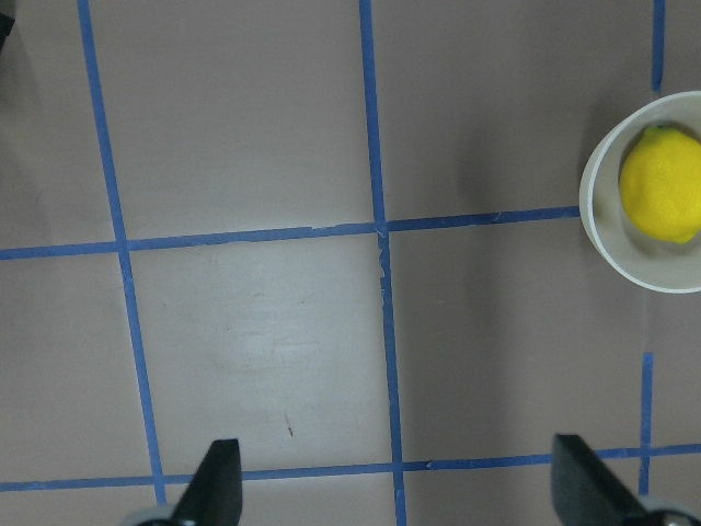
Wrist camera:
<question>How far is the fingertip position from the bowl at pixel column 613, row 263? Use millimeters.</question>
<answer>Roughly 302 millimeters.</answer>
